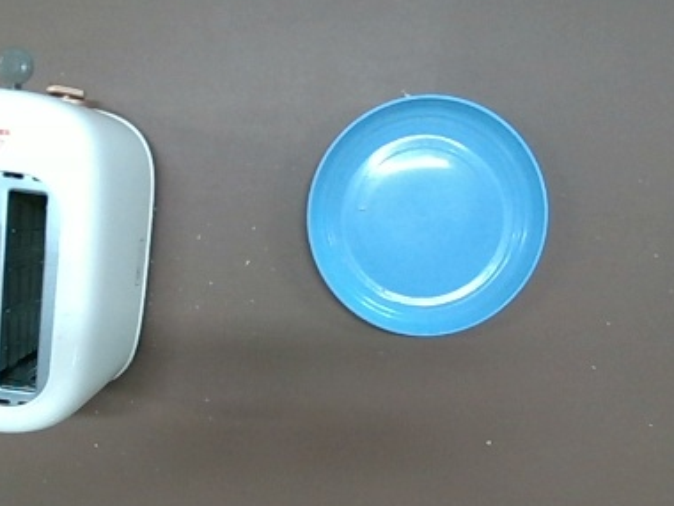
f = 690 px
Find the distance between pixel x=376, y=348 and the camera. 60.6 cm
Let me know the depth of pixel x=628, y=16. 59.2 cm
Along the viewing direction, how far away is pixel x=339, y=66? 58.2 cm
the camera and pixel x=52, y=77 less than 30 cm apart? no
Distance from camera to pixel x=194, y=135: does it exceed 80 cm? no
